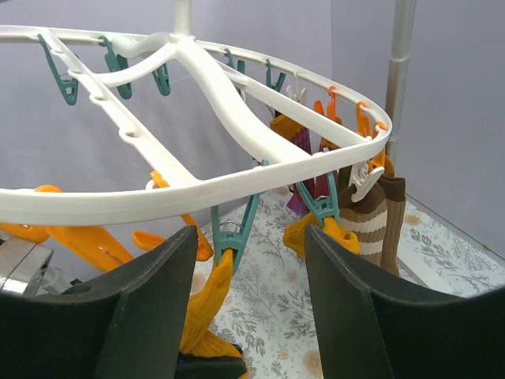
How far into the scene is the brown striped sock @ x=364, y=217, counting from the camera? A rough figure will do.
0.33 metres
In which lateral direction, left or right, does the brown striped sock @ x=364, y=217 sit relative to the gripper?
Right
